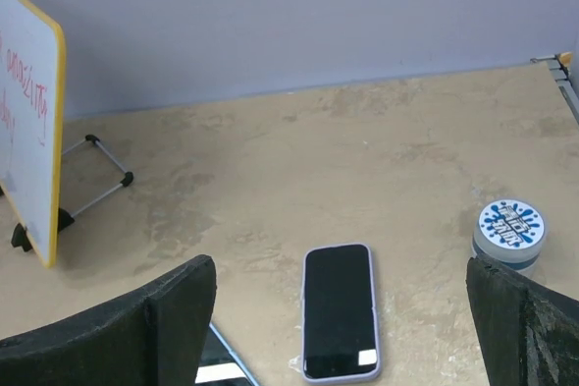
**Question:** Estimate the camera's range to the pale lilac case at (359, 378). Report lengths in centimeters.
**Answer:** 38.7 centimeters from the camera.

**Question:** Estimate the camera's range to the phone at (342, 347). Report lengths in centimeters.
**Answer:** 40.4 centimeters from the camera.

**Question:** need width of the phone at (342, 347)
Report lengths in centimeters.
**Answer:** Around 7.3 centimeters across.

